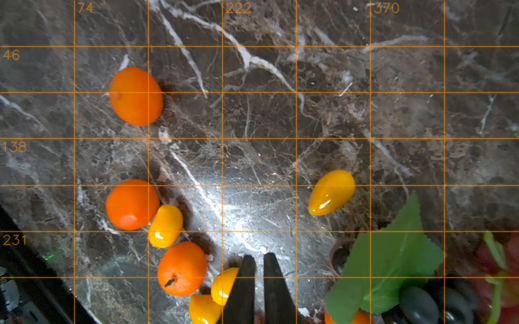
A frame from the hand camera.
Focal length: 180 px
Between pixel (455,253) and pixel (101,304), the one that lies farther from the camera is pixel (101,304).
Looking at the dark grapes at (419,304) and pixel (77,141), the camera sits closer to the dark grapes at (419,304).
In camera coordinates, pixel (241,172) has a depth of 0.165 m.
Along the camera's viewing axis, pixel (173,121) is 0.172 m out.
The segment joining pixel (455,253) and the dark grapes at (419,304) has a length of 0.065 m.
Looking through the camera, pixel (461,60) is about 0.124 m away.
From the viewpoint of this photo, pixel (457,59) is 0.125 m away.
